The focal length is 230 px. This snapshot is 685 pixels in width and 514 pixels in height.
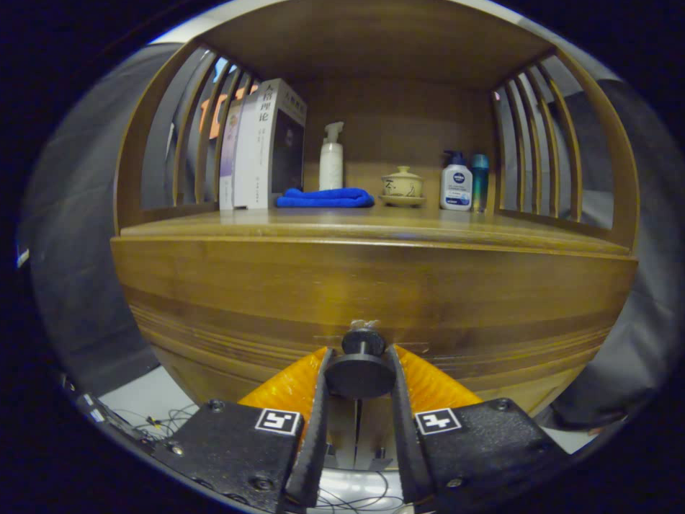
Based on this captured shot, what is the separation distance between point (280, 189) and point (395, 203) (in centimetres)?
19.6

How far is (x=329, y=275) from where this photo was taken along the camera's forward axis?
0.428 ft

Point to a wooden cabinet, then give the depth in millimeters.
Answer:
(372,300), 130 millimeters

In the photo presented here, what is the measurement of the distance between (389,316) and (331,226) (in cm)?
7.0

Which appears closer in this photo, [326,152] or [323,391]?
[323,391]

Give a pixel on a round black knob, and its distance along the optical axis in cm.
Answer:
(361, 371), 10.2 cm

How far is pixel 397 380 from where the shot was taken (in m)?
0.096

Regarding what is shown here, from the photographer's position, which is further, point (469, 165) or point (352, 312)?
point (469, 165)

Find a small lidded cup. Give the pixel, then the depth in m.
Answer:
[403, 186], 0.363 m

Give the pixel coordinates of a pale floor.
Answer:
(141, 397)

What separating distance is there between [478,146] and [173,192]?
565 millimetres

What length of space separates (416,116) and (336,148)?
0.195 meters

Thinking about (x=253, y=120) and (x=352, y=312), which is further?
(x=253, y=120)

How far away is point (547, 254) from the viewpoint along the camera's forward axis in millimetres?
105

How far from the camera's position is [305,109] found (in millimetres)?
402

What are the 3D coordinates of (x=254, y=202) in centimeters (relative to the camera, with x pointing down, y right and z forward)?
(-9.5, -13.5, 32.8)

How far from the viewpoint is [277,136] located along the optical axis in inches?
12.42

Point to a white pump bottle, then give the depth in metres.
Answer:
[331,156], 0.396 metres

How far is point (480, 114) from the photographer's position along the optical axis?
0.346 meters

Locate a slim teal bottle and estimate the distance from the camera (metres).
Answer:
(479,182), 0.388 metres

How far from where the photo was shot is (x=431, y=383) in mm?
88

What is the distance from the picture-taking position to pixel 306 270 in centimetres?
13.2

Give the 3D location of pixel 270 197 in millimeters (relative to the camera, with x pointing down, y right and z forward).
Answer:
(-104, -111, 331)
